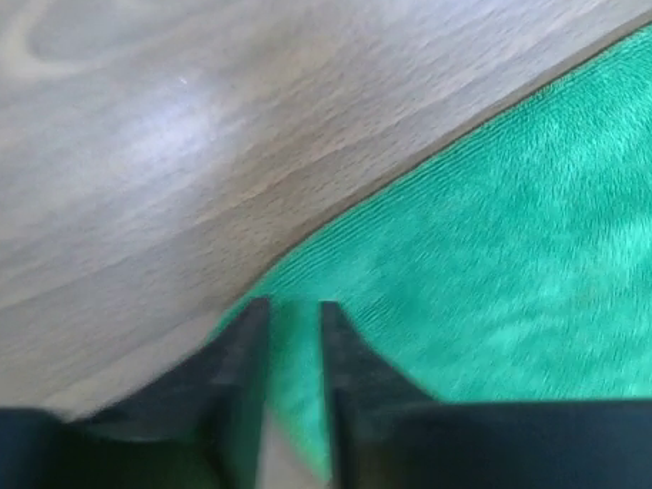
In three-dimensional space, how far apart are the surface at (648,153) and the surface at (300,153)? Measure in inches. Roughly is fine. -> 4 in.
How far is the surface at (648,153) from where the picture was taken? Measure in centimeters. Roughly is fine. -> 18 cm.
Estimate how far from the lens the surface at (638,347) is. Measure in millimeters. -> 193 mm.
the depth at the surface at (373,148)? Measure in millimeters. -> 168 mm.
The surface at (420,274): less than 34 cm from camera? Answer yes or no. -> Yes.
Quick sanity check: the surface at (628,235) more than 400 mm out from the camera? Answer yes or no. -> No.
